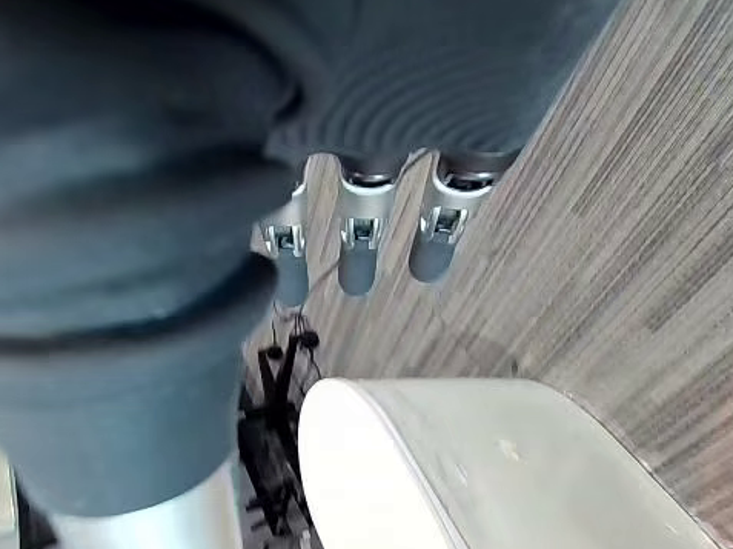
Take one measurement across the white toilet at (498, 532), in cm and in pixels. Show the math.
Physical size ≈ 54.0 cm
Edge pixels: (318, 532), (706, 532)
Size in pixels = 706 − 318 = 388 px
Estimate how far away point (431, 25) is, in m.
0.056
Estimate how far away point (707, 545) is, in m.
0.582
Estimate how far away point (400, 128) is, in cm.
7.1
